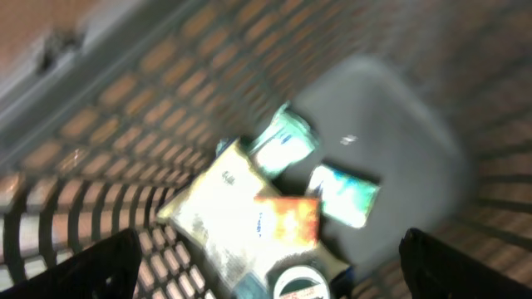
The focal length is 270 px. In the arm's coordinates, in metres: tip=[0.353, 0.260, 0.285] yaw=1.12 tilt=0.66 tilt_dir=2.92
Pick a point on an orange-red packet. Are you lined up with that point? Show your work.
Orange-red packet: at (288, 214)
Spot straight below the gripper: (298, 215)
Gap right in the image: about -0.010 m
Gap up in the image: about 0.001 m
Image right, in the arm's axes = (cos(yaw), sin(yaw)) = (cos(1.12), sin(1.12)) = (0.436, 0.900)
Image up, in the arm's axes = (-sin(yaw), cos(yaw)) = (-0.900, 0.436)
Move = gap right * image right + gap up * image up = -0.010 * (0.436, 0.900) + 0.001 * (-0.900, 0.436) = (-0.005, -0.009) m
New position = tip + move = (0.353, 0.260) + (-0.005, -0.009) = (0.348, 0.251) m
Distance to move = sqrt((-0.005)^2 + (-0.009)^2) = 0.010 m
Lined up (within 0.02 m)? 0.010 < 0.02, so yes
